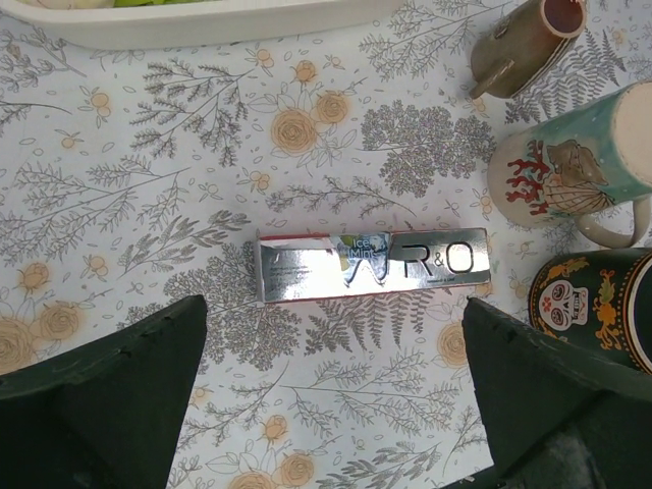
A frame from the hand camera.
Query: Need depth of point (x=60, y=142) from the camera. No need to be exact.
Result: Approx. 35 cm
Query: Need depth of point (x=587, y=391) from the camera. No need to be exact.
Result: Approx. 7 cm
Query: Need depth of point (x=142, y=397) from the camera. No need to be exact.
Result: Approx. 10 cm
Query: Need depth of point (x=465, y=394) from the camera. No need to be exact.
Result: Approx. 39 cm
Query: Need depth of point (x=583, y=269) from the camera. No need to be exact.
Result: Approx. 35 cm
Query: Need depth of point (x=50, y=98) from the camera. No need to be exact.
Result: Approx. 35 cm
